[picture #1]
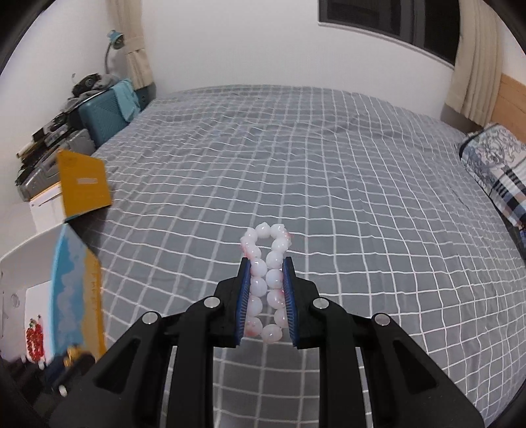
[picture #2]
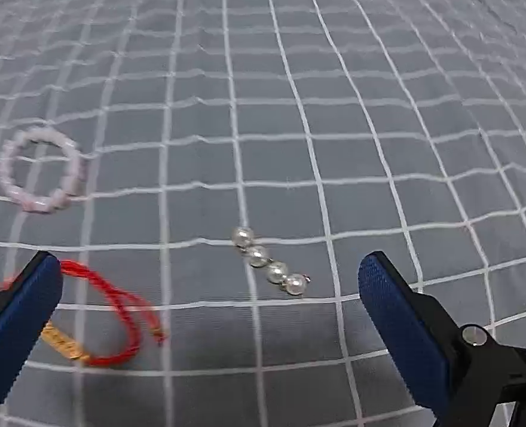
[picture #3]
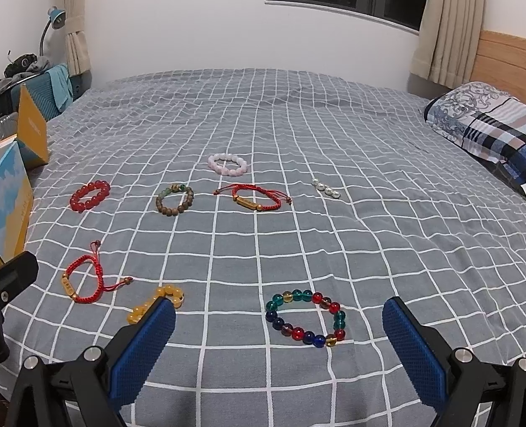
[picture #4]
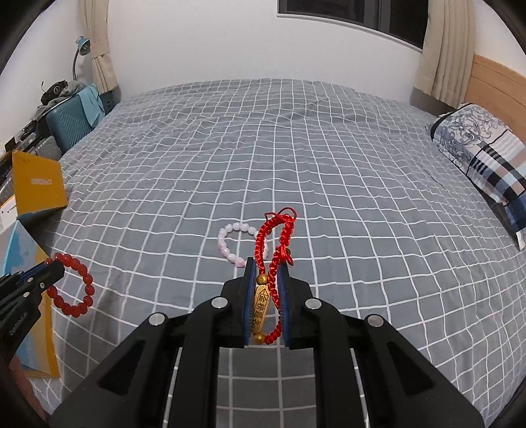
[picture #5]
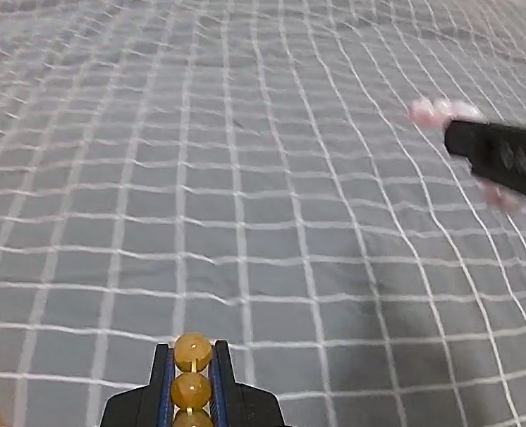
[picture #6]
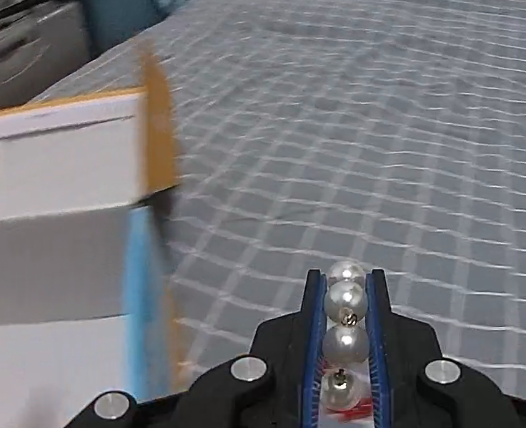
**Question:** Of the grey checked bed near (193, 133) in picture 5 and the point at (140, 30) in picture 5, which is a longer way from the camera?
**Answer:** It would be the point at (140, 30) in picture 5.

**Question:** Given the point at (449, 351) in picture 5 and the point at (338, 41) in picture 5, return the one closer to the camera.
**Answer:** The nearer one is the point at (449, 351) in picture 5.

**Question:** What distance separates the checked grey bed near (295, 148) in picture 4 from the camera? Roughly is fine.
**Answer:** I'd estimate 50 cm.

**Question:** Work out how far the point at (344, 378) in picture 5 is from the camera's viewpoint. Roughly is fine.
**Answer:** It's roughly 27 cm from the lens.

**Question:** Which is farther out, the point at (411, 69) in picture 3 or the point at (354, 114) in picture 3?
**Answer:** The point at (411, 69) in picture 3, I'd say.

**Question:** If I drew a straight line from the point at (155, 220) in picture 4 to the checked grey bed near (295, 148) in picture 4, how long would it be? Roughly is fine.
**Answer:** Around 38 cm.

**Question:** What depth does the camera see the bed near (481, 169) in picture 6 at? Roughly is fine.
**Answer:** Its depth is about 51 cm.

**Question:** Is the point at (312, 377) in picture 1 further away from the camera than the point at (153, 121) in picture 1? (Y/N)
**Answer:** N

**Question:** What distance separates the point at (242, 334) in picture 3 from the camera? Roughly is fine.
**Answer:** 19 cm from the camera.

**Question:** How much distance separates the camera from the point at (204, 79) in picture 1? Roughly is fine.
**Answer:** Somewhere near 91 cm.

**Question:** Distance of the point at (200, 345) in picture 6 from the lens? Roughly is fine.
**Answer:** 35 cm, roughly.

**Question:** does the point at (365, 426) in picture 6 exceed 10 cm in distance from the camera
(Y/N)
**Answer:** Y

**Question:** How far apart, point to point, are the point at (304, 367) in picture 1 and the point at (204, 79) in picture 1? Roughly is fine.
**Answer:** Close to 124 cm.

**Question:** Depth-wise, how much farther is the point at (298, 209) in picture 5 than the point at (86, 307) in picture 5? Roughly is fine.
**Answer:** The point at (298, 209) in picture 5 is farther by 10 cm.

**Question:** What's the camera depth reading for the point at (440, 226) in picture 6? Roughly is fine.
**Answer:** About 43 cm from the camera.

